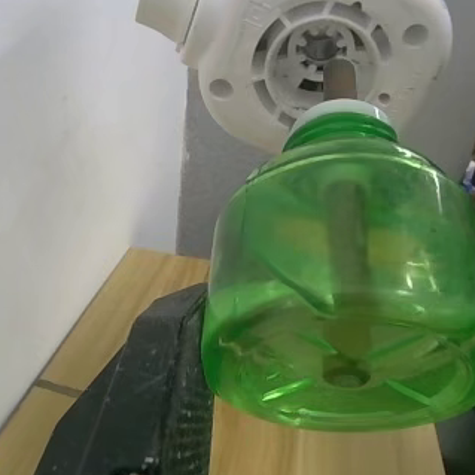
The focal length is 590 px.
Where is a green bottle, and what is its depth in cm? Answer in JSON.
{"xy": [355, 314], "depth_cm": 7.1}
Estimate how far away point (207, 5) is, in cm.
12.4
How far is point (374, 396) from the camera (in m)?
0.086
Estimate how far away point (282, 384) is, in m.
0.085
